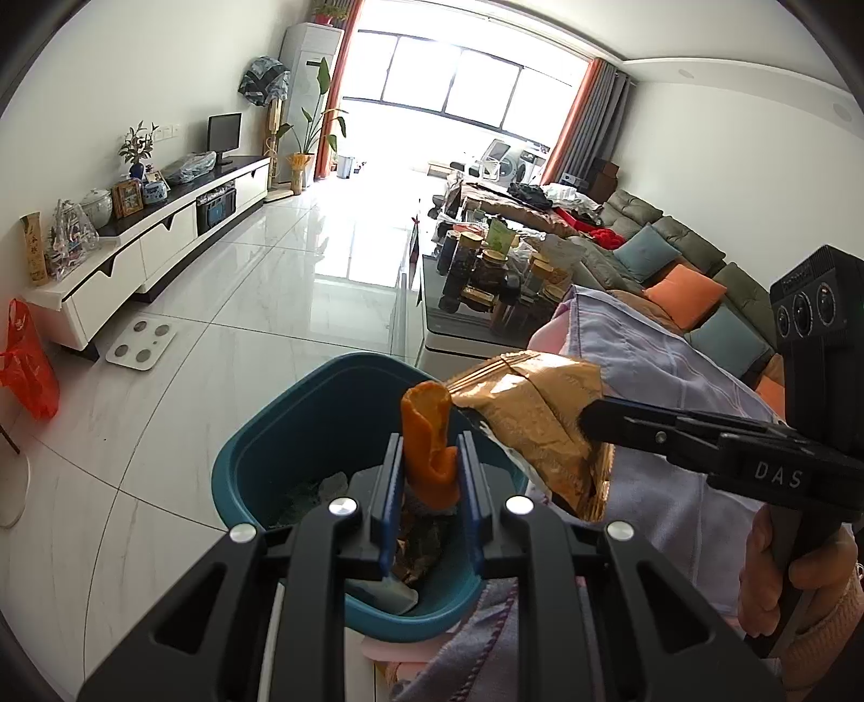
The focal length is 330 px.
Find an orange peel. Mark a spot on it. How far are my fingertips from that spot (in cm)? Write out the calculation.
Where the fingertips would meet: at (432, 445), depth ~ 13.1 cm
Orange peel: at (428, 432), depth ~ 11.1 cm
Forward = object depth - fingertip depth = 11.1 - 13.1 = -2.0 cm
Right of the fingertips ~ -0.1 cm
Down from the fingertips ~ -1.0 cm
Distance = sqrt(forward**2 + right**2 + down**2) = sqrt((-2.0)**2 + (-0.1)**2 + (-1.0)**2) = 2.2 cm
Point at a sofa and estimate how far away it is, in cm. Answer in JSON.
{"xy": [675, 254], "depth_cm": 166.7}
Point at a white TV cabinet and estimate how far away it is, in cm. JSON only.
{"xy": [162, 233], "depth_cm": 108.9}
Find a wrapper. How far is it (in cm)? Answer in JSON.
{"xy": [535, 411], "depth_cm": 15.2}
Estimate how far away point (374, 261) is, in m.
1.91
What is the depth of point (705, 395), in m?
0.28
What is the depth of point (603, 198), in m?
2.82
